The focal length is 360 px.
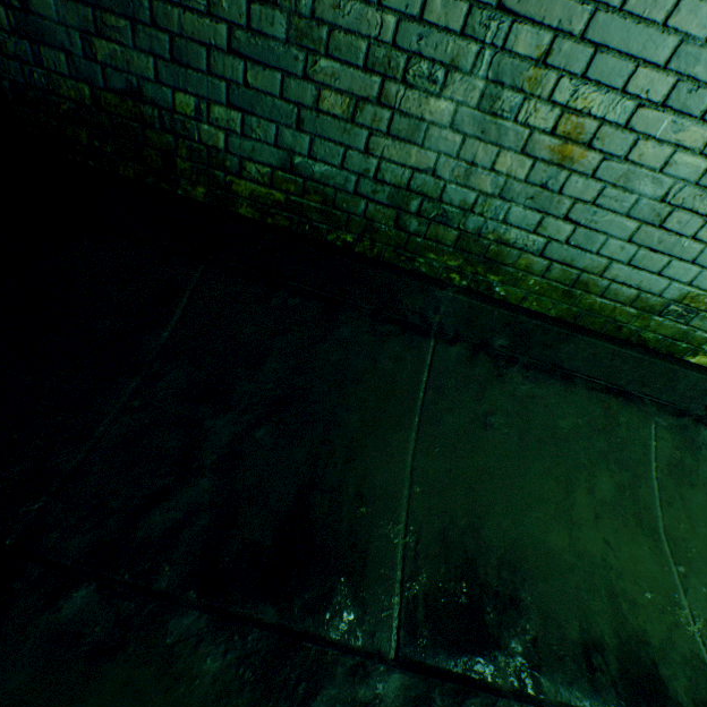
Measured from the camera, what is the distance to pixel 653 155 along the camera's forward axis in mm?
1434

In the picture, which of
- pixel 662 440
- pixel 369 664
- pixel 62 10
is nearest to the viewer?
pixel 369 664

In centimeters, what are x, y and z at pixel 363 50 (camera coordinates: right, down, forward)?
(4, -115, 137)

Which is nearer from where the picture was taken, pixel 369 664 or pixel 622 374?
pixel 369 664

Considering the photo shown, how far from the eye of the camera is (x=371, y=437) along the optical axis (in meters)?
1.67

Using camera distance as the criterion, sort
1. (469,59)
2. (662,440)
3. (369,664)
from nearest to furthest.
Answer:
(369,664) < (469,59) < (662,440)

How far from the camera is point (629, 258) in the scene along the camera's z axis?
5.56 feet

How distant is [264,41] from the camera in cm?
140

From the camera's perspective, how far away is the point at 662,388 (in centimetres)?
199

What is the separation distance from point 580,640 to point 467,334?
133 cm

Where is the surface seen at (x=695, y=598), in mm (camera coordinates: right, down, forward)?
(1460, 1048, 1568)

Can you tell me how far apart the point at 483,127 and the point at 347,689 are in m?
2.09

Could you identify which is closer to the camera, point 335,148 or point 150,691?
point 150,691

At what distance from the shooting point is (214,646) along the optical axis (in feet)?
3.84

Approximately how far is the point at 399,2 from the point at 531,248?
43.8 inches

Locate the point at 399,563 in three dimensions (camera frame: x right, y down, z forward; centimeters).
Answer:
(17, 79, 137)

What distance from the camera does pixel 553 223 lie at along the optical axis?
65.0 inches

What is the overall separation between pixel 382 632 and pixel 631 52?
2.16 metres

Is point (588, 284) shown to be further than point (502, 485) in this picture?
Yes

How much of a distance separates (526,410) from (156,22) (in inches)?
92.4

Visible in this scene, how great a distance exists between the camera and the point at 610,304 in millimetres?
1850

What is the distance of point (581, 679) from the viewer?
126cm

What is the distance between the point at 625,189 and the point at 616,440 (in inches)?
47.6
